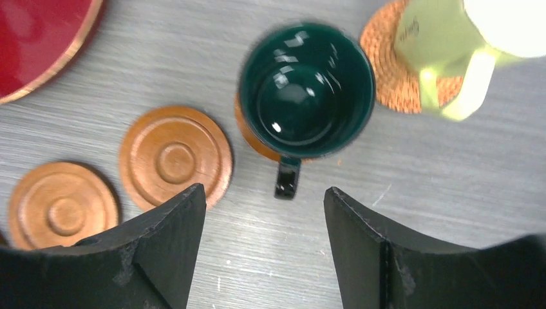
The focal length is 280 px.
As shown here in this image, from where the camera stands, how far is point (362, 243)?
0.294ft

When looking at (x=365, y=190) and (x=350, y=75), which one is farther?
(x=365, y=190)

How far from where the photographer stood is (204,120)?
26.3cm

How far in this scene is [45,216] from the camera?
0.27 metres

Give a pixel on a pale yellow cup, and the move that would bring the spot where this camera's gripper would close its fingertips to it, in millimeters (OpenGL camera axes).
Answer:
(451,45), offset (117, 89, -24)

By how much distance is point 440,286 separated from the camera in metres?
0.05

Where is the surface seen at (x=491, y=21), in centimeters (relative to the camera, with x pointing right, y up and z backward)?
(12.0, 7.4, -14.9)

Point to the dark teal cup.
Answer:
(307, 90)

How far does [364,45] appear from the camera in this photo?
261 mm

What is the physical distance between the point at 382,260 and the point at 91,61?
0.31m

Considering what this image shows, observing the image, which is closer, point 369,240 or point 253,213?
point 369,240

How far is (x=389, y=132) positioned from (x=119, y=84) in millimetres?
269

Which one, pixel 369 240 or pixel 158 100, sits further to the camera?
pixel 158 100

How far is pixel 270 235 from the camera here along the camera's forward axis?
27.9cm

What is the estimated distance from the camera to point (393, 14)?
0.844 ft

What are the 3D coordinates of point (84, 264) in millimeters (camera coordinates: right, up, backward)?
(-35, -20, -52)

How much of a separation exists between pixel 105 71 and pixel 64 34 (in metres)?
0.05

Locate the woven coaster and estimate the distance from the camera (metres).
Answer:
(386,71), 0.261 metres

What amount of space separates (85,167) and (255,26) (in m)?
0.21

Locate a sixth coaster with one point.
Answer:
(248, 138)

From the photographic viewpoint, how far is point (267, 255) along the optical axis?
28.0 cm
